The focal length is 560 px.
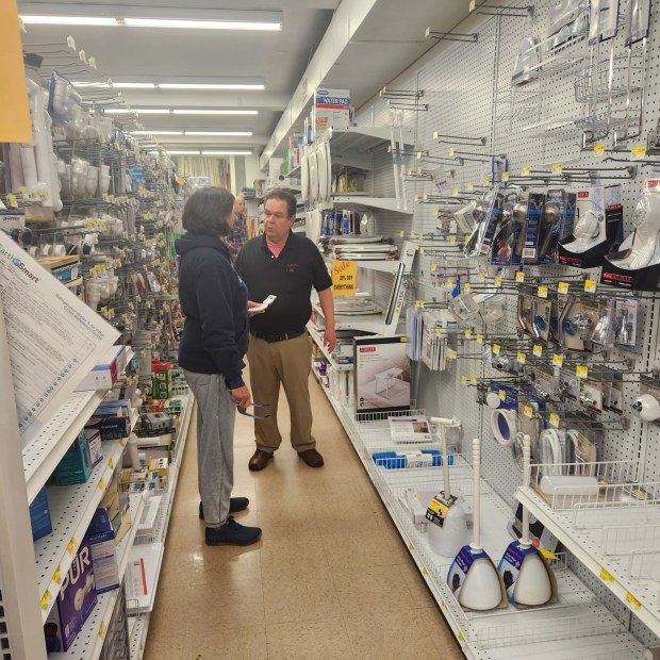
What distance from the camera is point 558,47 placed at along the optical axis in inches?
83.5

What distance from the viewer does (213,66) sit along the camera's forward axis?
7.07 meters

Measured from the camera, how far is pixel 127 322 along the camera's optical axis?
3207mm

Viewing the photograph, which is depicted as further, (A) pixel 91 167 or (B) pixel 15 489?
(A) pixel 91 167

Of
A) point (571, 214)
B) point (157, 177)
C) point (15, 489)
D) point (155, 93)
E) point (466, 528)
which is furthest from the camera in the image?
point (155, 93)

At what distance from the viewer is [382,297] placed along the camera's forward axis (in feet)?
17.9

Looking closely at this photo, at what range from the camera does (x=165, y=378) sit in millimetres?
4488

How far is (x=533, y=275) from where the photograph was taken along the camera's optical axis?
8.00 ft

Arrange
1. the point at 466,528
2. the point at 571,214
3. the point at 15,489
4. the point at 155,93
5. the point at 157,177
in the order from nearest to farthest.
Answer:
the point at 15,489 < the point at 571,214 < the point at 466,528 < the point at 157,177 < the point at 155,93

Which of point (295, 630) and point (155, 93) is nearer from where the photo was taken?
point (295, 630)

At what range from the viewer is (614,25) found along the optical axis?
163 cm

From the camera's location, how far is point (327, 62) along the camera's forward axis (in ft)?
14.6

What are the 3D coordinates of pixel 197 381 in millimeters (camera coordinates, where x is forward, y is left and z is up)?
(2723, 649, -253)

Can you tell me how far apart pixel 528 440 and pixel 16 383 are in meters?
1.54

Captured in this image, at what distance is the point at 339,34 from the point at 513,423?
3.07 metres

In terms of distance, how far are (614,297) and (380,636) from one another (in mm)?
1621

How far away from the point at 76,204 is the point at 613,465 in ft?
8.26

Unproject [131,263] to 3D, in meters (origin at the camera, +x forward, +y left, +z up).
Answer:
(3.70, 1.32, 0.44)

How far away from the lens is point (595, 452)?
79.4 inches

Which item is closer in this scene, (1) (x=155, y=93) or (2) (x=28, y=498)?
(2) (x=28, y=498)

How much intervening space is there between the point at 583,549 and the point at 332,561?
168cm

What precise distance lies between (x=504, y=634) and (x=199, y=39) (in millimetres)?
6192

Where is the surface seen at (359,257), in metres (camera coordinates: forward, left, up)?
(4.36, -0.23, 0.57)
